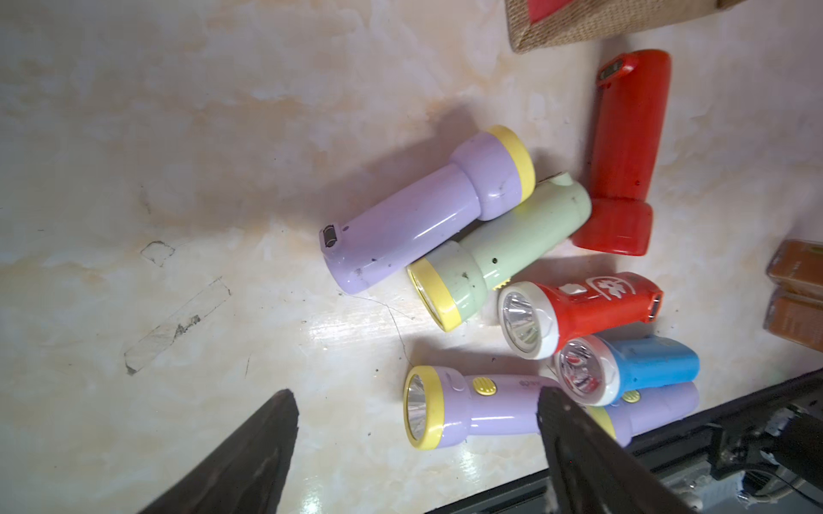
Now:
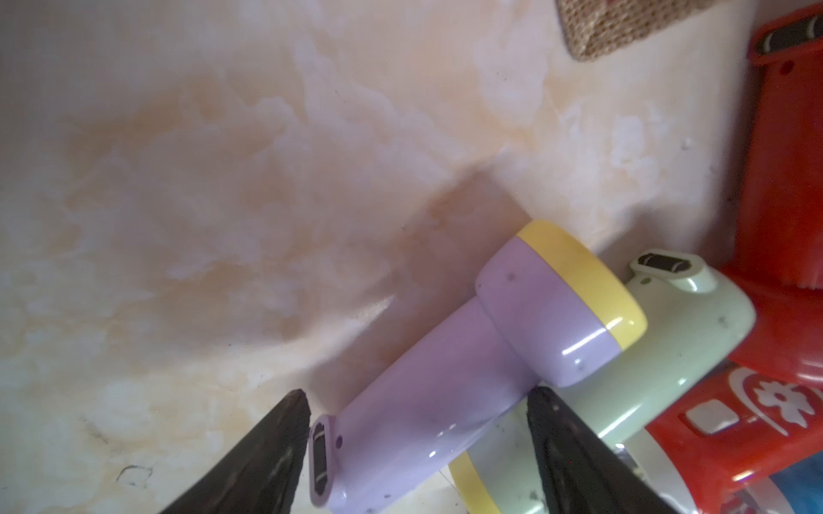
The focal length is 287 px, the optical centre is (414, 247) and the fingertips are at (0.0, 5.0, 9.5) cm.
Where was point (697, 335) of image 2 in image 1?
[560, 204]
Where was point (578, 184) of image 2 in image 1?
[509, 123]
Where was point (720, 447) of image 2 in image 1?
[575, 301]
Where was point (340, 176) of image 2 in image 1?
[378, 68]
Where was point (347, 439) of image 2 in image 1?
[351, 227]
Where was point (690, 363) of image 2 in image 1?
[556, 221]
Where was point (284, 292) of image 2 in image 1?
[323, 132]
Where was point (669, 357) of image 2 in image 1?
[545, 213]
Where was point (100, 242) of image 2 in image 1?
[216, 55]
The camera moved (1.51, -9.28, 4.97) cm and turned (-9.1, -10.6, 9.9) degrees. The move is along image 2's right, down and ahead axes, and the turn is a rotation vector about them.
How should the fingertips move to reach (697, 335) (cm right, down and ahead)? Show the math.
Match in image 1: (560, 204)
Lens distortion: small
Corrected for the turn = (560, 204) rotated by (9.1, 10.6, -9.9) degrees = (628, 113)
Disparity in y = 113 - 335 = -222 px
Pixels from centre = 113 - 247 = -134 px
Depth = (focal length * move down - pixels from centre * move ahead) / disparity = (287 * (-9.28) - (-134) * 4.97) / (-222) = (-2663.36 - (-665.98)) / (-222) = -1997.38 / (-222) = 9.0 cm
Right of the camera ≈ 8.8 cm
Down from the camera ≈ 2.6 cm
Offset = (right, down, depth) - fingertips = (8.8, 2.6, 9.0) - (0.0, 5.0, 9.5) = (8.8, -2.4, -0.5) cm
Would closing now pinch that exact spot? no
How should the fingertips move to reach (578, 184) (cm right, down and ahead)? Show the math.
Match in image 1: (509, 123)
Lens distortion: small
Corrected for the turn = (509, 123) rotated by (9.1, 10.6, -9.9) degrees = (553, 28)
Disparity in y = 28 - 184 = -156 px
Pixels from centre = 28 - 247 = -219 px
Depth = (focal length * move down - pixels from centre * move ahead) / disparity = (287 * (-9.28) - (-219) * 4.97) / (-156) = (-2663.36 - (-1088.43)) / (-156) = -1574.93 / (-156) = 10.1 cm
Right of the camera = (x - centre x) * depth / focal length = (578 - 414) * 10.1 / 287 = 5.8 cm
Down from the camera = (y - centre y) * depth / focal length = (184 - 247) * 10.1 / 287 = -2.2 cm
Offset = (right, down, depth) - fingertips = (5.8, -2.2, 10.1) - (0.0, 5.0, 9.5) = (5.8, -7.2, 0.6) cm
Would closing now pinch that exact spot? no
